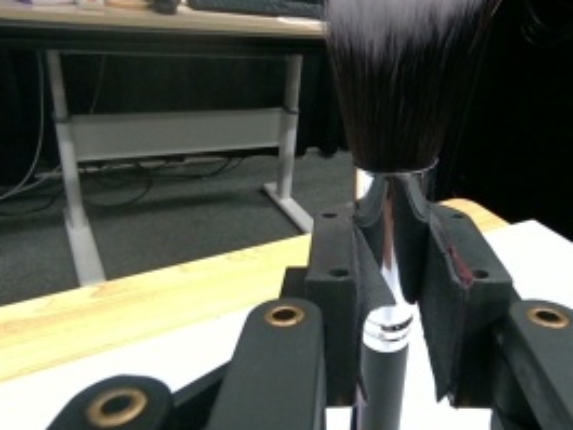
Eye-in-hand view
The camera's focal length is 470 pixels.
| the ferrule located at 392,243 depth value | 8.9 centimeters. |
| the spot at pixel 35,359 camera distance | 34.4 centimeters. |
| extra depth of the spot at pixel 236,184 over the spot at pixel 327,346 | 200.4 centimeters. |
